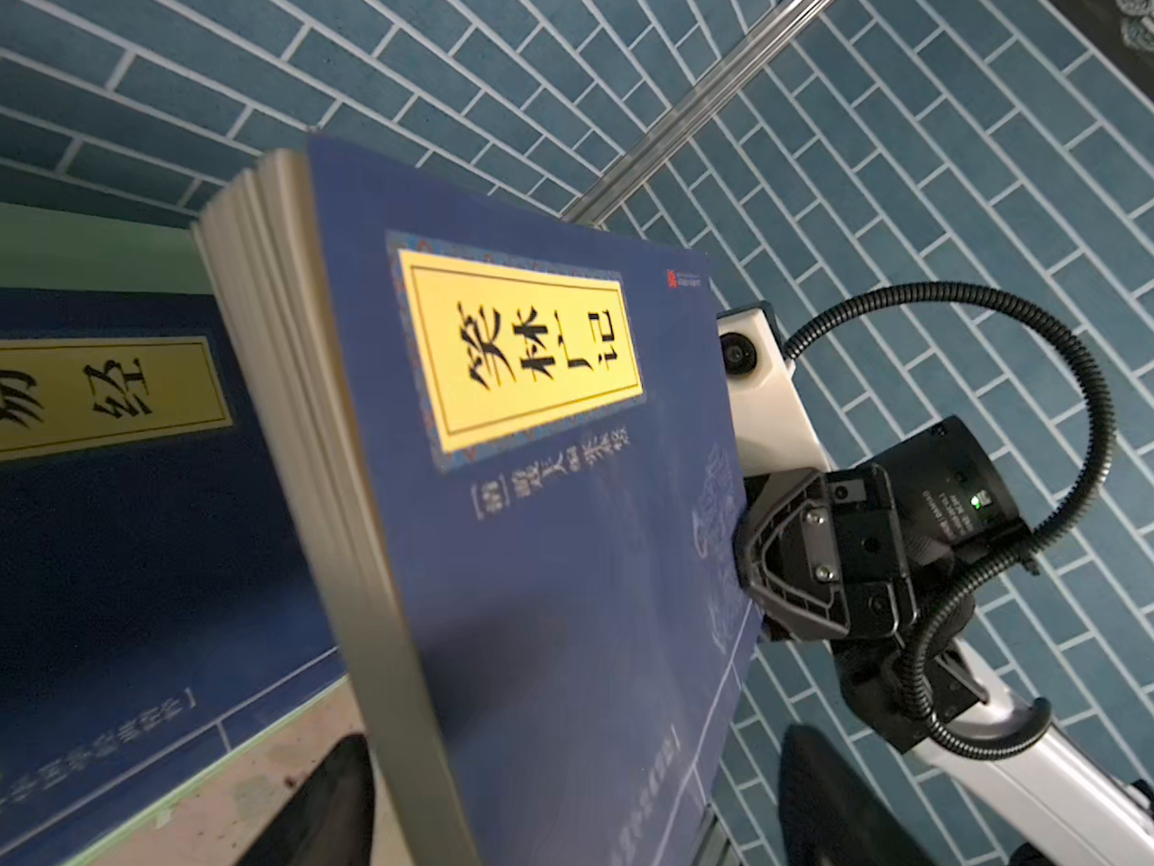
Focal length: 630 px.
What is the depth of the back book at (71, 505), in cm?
15.1
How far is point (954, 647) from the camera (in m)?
0.314
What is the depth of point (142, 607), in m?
0.166
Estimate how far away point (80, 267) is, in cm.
23.3
